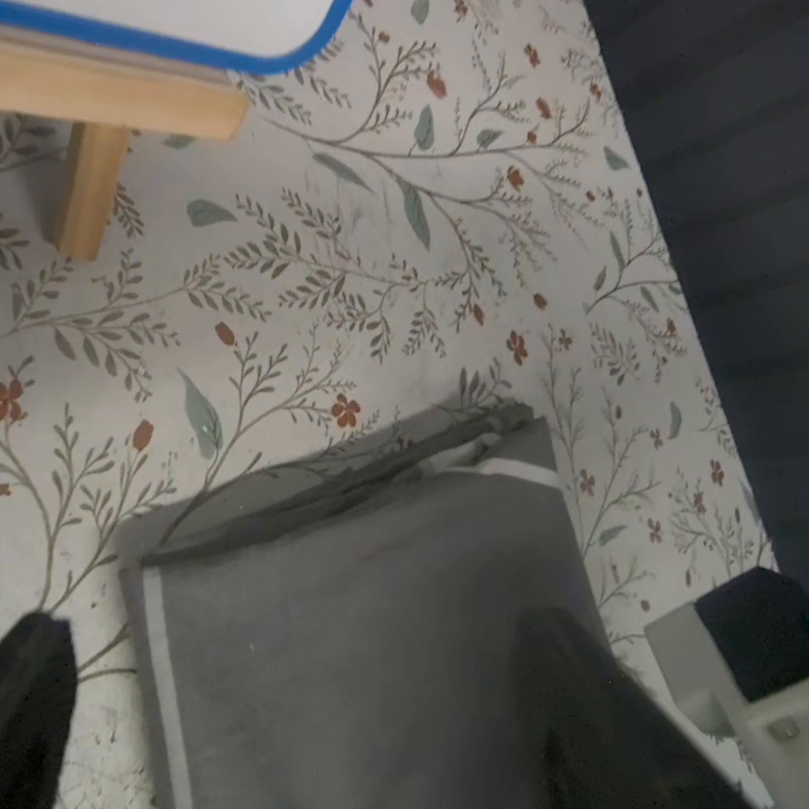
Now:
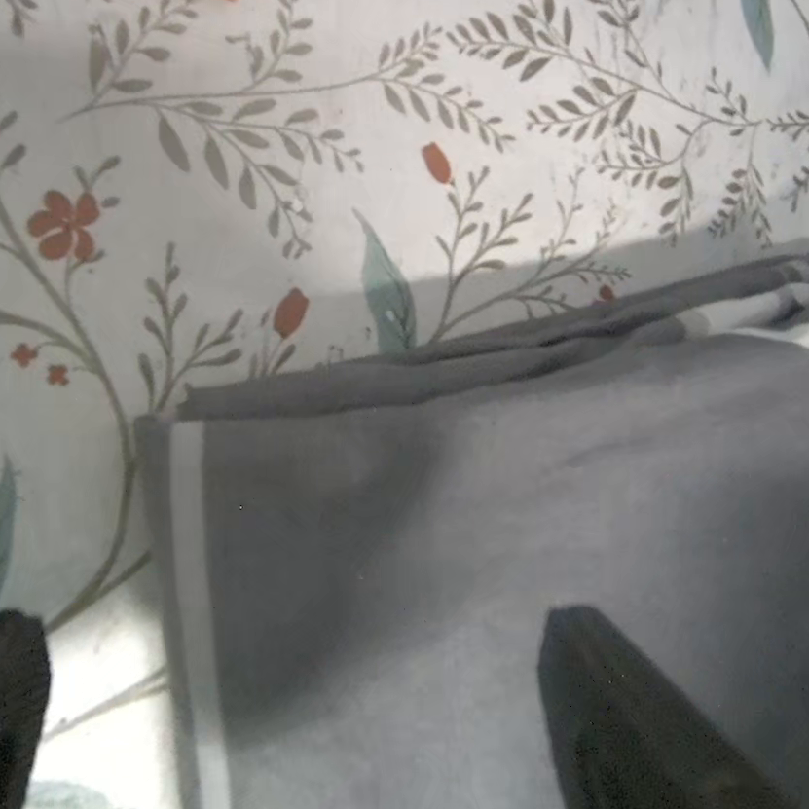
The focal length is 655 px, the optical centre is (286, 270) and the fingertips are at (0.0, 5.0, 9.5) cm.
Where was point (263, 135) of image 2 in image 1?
[117, 332]
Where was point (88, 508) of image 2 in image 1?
[25, 569]
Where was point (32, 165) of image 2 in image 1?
out of view
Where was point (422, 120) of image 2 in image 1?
[213, 310]
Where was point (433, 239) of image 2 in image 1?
[227, 380]
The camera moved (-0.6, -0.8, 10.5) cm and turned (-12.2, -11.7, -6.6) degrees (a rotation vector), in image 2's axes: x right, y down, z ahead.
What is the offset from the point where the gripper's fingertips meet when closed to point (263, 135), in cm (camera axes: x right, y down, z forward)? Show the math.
Same point in image 1: (117, 332)
Lens distortion: small, but non-square pixels can throw off triangulation
Estimated depth ≈ 13.8 cm
Right of the camera = (x - centre x) · depth / focal length = (263 - 286) · 13.8 / 655 = -0.5 cm
Down from the camera = (y - centre y) · depth / focal length = (135 - 270) · 13.8 / 655 = -2.8 cm
From the fingertips = (right, down, depth) - fingertips = (-0.5, -2.8, 13.8) - (0.0, 5.0, 9.5) = (-0.5, -7.8, 4.3) cm
If I closed now, would that point be between the fingertips? no
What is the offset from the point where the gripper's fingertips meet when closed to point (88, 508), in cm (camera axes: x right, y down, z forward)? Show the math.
Same point in image 1: (25, 569)
Lens distortion: small, but non-square pixels can throw off triangulation
Estimated depth ≈ 12.0 cm
Right of the camera ≈ -3.6 cm
Down from the camera ≈ 4.1 cm
From the fingertips = (right, down, depth) - fingertips = (-3.6, 4.1, 12.0) - (0.0, 5.0, 9.5) = (-3.6, -0.9, 2.5) cm
If I closed now, would that point be between the fingertips? no
